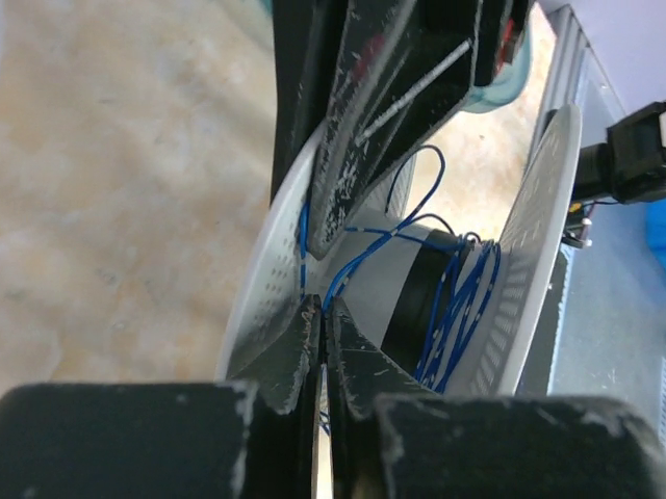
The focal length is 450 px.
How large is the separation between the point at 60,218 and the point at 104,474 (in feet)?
0.708

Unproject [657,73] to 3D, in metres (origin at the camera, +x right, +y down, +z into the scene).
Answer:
(0.514, -0.280, 0.715)

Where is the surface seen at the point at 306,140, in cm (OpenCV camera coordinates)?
(-0.7, -3.0, 12.4)

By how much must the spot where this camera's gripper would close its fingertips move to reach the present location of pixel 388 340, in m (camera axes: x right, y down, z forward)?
(0.023, 0.014, 0.017)

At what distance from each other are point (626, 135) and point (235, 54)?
0.407 meters

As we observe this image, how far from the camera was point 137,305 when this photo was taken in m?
0.229

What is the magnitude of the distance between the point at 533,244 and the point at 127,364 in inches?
7.76

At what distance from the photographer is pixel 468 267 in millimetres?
161

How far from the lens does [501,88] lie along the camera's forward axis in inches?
12.98

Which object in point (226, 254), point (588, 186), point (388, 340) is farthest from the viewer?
point (588, 186)

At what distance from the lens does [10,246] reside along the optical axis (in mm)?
196

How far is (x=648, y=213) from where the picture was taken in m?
0.786

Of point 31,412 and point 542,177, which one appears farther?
point 542,177

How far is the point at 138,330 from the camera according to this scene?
22.8cm

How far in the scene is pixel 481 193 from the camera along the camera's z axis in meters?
0.455

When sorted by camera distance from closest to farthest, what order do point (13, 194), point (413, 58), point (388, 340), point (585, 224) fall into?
point (413, 58), point (388, 340), point (13, 194), point (585, 224)

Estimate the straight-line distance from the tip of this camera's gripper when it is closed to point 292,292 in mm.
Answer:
12

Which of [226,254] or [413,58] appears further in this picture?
[226,254]

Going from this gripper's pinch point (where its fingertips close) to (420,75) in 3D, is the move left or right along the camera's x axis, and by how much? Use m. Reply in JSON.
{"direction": "right", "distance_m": 0.029}

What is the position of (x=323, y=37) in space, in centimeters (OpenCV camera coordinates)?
(-0.3, -5.4, 11.4)

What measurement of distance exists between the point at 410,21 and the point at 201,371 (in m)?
0.202

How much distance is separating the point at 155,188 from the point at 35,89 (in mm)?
70

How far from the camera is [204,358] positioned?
249 mm

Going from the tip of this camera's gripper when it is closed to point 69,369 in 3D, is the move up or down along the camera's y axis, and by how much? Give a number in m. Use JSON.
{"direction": "down", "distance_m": 0.037}

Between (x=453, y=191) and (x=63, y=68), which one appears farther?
(x=453, y=191)

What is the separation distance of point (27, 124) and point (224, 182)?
0.102 metres

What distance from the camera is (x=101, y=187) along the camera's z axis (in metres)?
0.224
